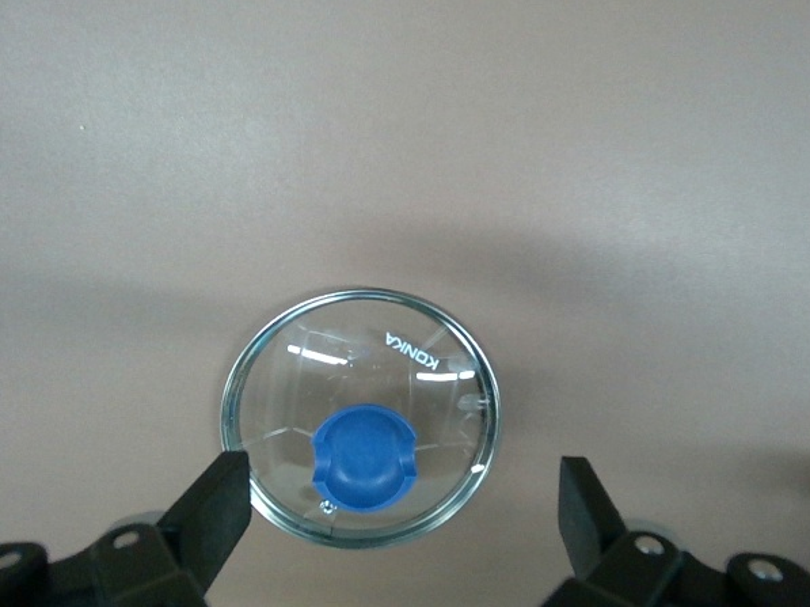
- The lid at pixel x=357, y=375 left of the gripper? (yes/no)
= Yes
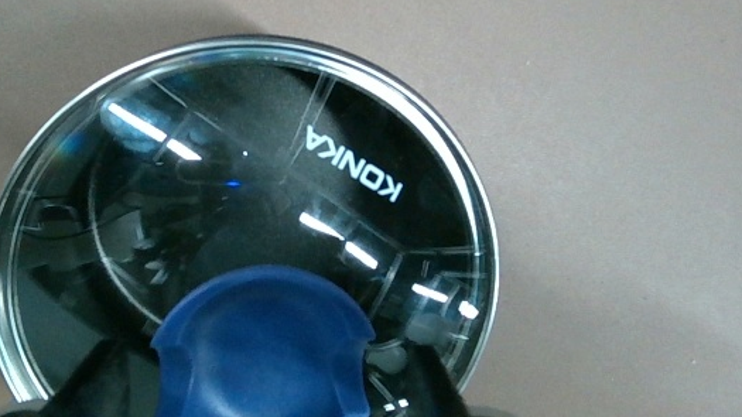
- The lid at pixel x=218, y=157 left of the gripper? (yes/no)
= Yes
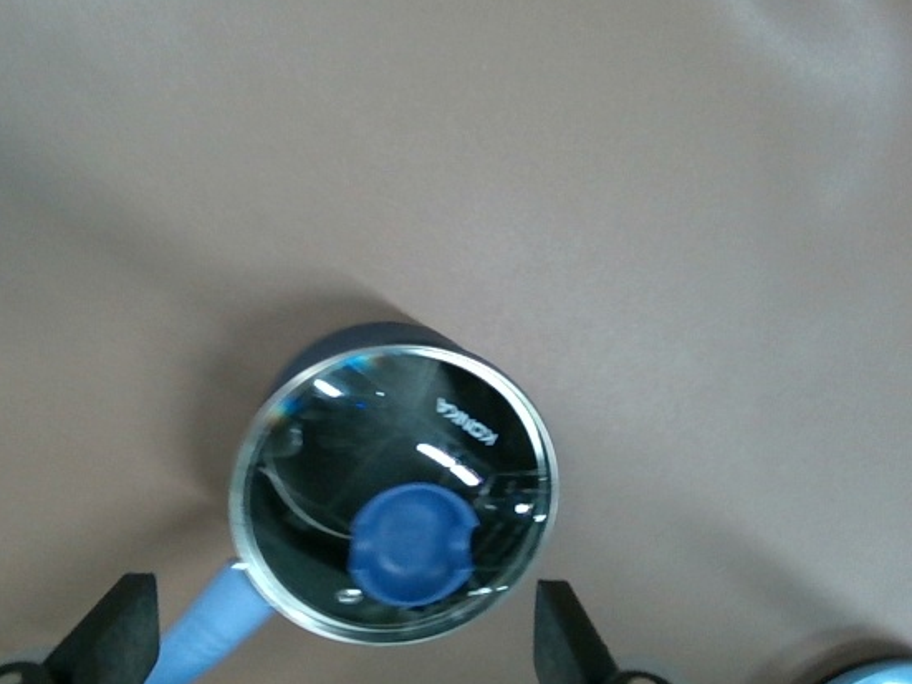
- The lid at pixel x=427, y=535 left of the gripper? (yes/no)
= No
